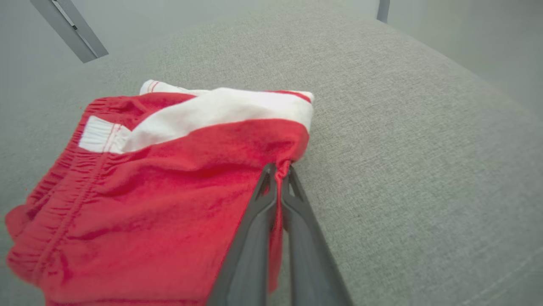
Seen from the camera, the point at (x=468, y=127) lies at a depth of 14.7 cm.
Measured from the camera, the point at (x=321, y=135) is 15.8 cm away.
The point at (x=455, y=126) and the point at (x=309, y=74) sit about 12.5 cm from each other.
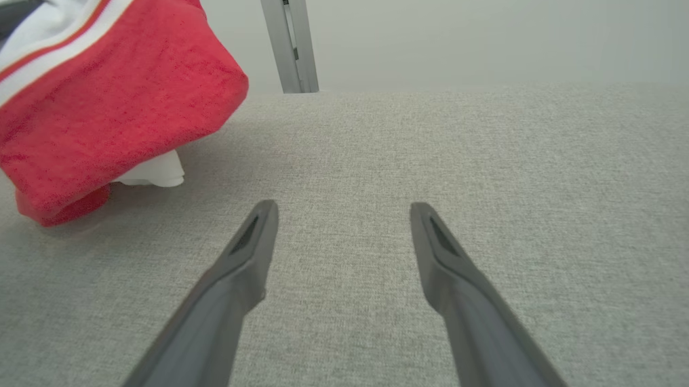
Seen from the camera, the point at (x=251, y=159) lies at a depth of 26.3 cm.
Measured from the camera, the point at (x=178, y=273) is 18.6 cm away.
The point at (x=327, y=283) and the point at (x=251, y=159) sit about 13.3 cm from each other.
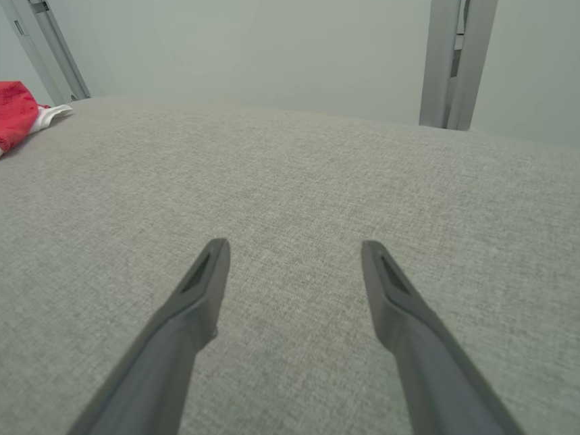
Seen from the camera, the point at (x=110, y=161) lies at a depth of 26.0 cm.
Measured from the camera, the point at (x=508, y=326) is 11.3 cm away.
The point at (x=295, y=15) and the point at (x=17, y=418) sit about 60.3 cm from each other.
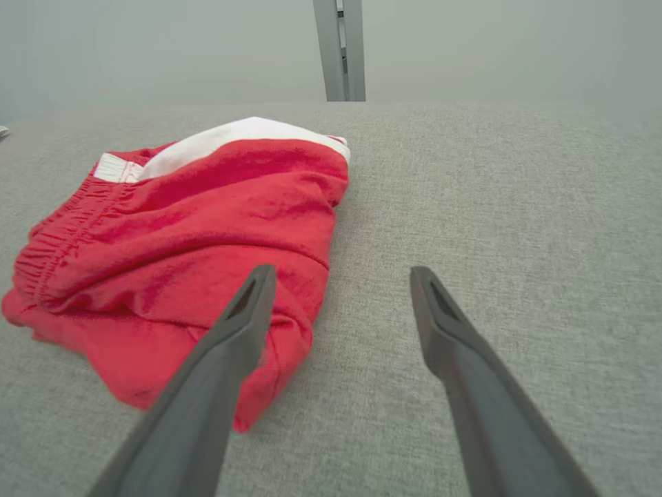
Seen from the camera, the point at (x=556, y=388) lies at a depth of 13.0 cm.
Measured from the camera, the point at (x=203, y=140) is 18.5 cm away.
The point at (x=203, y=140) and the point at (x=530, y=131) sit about 24.4 cm from each other.
